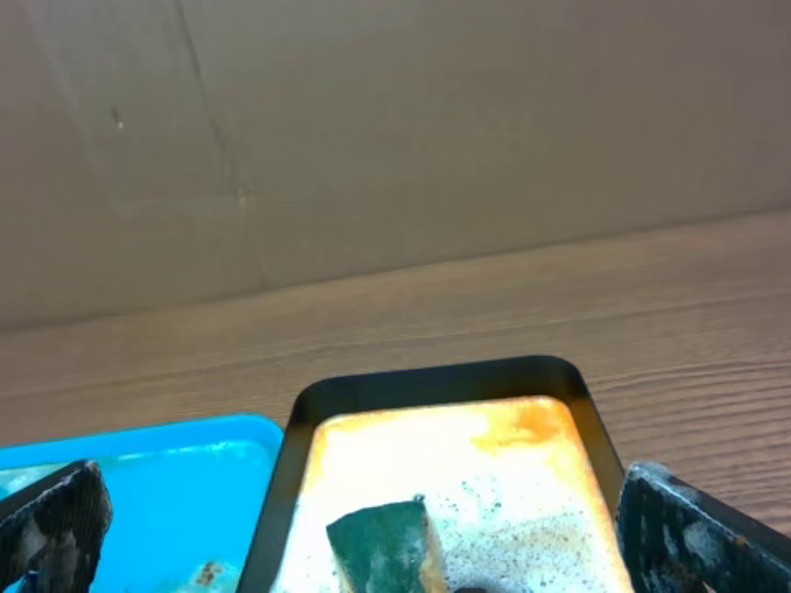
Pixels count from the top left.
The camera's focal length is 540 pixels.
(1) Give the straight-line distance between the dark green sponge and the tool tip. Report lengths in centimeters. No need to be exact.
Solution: 19 cm
